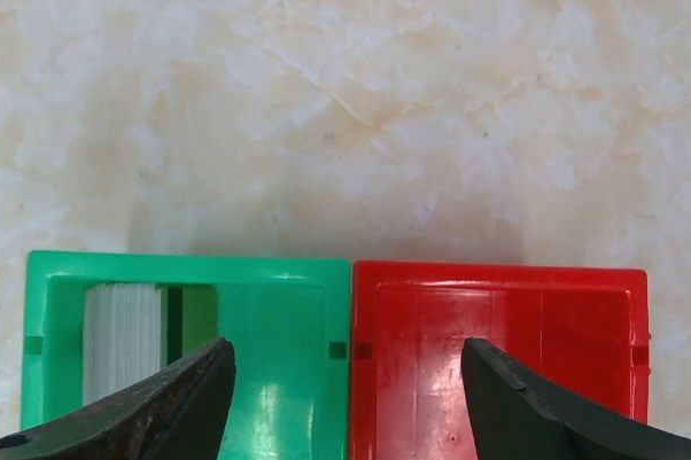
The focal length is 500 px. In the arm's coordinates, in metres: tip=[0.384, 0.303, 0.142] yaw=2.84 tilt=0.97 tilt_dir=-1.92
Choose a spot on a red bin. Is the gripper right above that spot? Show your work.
Red bin: pixel (560, 316)
Where the gripper would land: (344, 343)
Offset right in the image ≈ 0.089 m
Offset up in the image ≈ 0.011 m
Image right, in the arm's axes = (cos(yaw), sin(yaw)) = (cos(2.84), sin(2.84)) = (-0.955, 0.297)
Image up, in the arm's axes = (-sin(yaw), cos(yaw)) = (-0.297, -0.955)
Move = offset right · image right + offset up · image up = 0.089 · (-0.955, 0.297) + 0.011 · (-0.297, -0.955) = (-0.088, 0.016) m
Target = tip + move = (0.384, 0.303) + (-0.088, 0.016) = (0.296, 0.319) m
Distance to move = √((-0.088)² + 0.016²) = 0.089 m
Lined up (within 0.02 m)? 0.089 ≥ 0.02, so no
